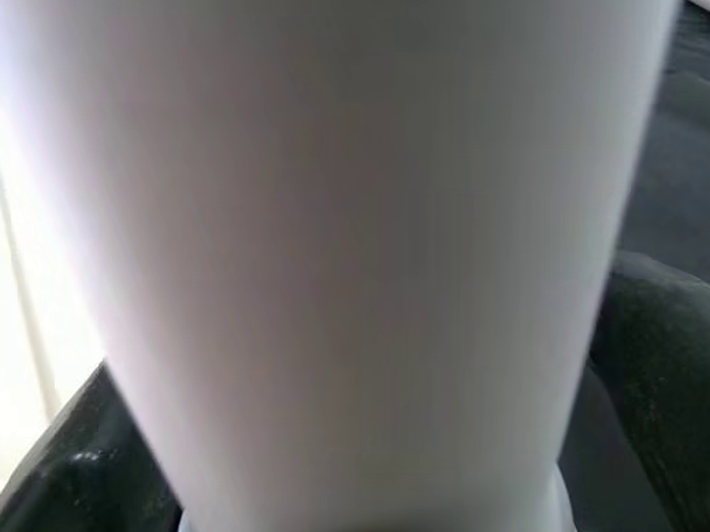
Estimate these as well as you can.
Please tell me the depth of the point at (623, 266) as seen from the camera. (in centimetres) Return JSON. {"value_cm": 7}
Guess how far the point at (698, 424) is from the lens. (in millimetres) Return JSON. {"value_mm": 61}
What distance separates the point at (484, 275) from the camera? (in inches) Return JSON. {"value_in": 2}
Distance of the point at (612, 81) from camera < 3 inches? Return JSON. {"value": true}
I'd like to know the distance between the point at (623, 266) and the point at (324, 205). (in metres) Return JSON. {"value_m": 0.05}
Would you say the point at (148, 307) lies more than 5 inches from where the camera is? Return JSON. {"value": false}
